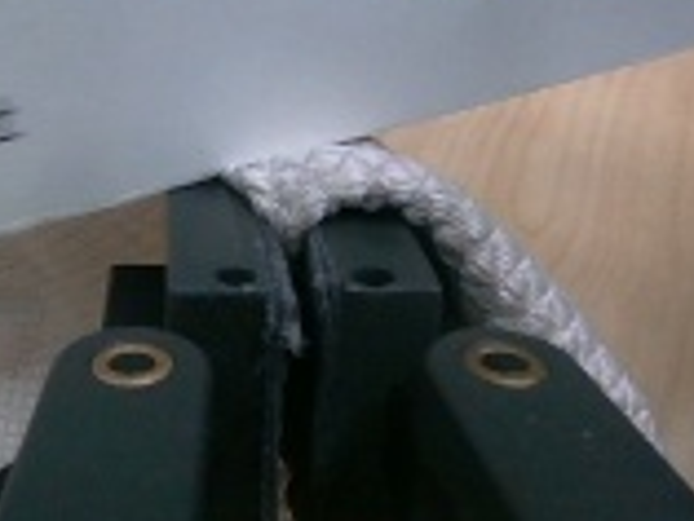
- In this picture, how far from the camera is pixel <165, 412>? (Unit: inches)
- Close to 2.6 in.
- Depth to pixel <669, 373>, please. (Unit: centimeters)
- Somewhere near 23.9 cm.
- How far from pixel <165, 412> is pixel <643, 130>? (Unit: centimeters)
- Roughly 25.6 cm.
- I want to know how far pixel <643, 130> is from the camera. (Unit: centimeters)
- Close to 29.8 cm.
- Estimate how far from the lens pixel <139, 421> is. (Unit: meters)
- The depth is 0.066 m.
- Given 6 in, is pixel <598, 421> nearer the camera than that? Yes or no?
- Yes.
